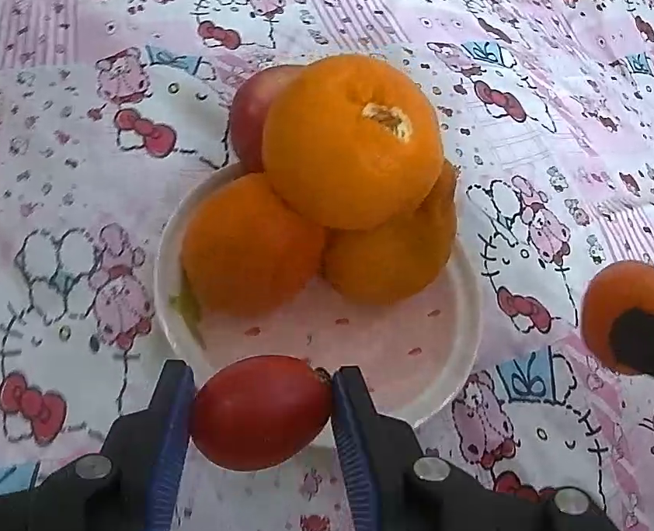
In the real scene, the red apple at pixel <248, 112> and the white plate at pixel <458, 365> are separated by 19 centimeters, point to point.
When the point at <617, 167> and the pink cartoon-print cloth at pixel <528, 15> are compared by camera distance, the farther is the pink cartoon-print cloth at pixel <528, 15>.
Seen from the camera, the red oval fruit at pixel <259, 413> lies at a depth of 11 centimeters.
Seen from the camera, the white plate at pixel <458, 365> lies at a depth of 27 centimeters.
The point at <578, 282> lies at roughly 35 centimeters from the camera.
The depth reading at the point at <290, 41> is 42 centimeters.
